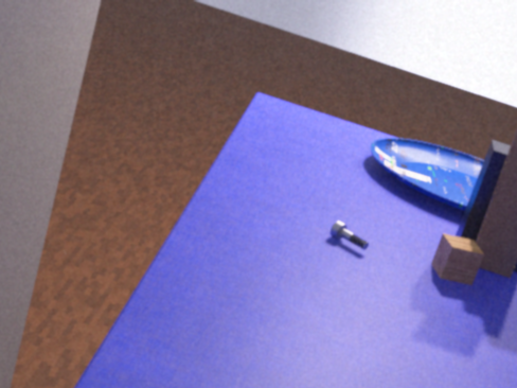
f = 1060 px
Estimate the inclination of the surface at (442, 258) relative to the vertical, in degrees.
1
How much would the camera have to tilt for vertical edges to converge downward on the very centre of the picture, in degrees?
72
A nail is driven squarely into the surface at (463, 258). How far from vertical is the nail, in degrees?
90
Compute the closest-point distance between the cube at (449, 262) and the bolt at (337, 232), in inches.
3
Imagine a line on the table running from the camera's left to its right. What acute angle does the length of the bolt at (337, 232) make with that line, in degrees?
41
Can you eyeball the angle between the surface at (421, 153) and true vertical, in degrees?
71
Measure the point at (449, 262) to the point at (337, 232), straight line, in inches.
4
